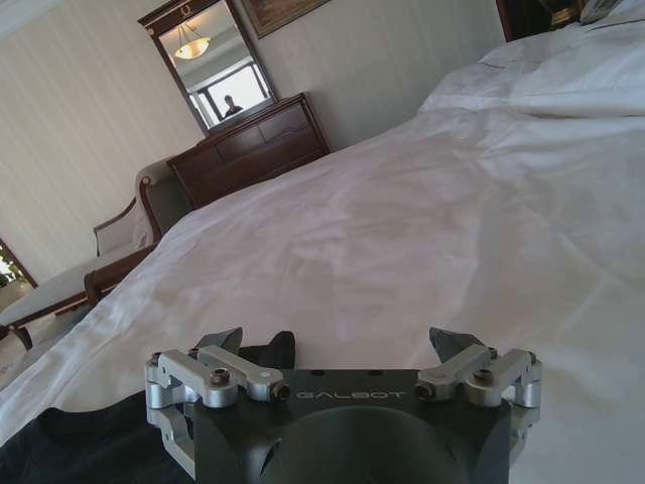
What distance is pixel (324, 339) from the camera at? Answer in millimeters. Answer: 412 mm
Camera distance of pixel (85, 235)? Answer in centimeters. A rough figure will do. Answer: 367 cm
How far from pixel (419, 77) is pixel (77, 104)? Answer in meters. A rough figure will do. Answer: 2.81 m
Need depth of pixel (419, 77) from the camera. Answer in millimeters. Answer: 3086 mm
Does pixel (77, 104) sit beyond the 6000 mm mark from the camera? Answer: no
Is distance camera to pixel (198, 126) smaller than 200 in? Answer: yes
